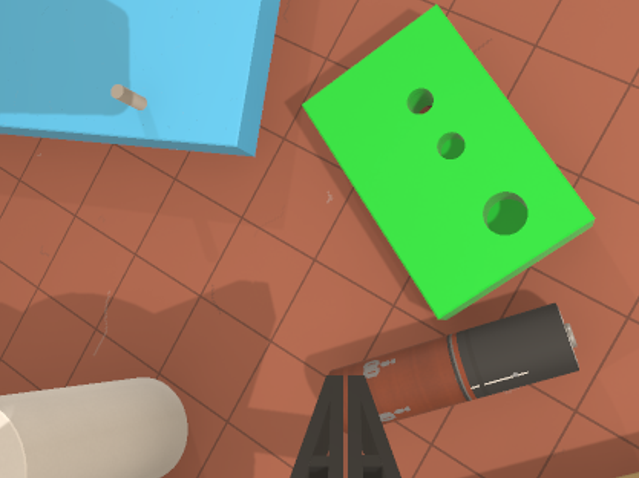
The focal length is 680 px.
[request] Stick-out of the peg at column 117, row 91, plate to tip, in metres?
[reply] ~0.012m
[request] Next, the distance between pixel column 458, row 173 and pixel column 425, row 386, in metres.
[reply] ~0.057m
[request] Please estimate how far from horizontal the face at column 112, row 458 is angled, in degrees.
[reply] ~90°
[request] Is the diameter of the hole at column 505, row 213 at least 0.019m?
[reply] nope
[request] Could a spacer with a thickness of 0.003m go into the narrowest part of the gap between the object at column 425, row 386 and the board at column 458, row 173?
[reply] yep
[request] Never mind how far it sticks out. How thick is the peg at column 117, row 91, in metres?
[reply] ~0.005m
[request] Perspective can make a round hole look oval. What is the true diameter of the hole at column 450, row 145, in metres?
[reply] ~0.008m
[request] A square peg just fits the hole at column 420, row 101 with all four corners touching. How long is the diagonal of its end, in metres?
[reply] ~0.008m
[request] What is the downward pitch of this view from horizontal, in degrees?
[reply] ~69°
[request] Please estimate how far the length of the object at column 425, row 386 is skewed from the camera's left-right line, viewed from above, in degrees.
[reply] ~16°
